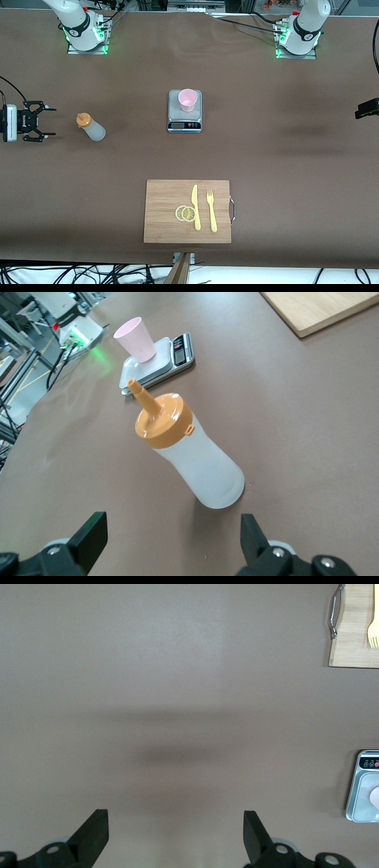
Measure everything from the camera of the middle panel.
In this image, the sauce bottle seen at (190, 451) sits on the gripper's right.
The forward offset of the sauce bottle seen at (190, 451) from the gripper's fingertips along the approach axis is 56 mm.
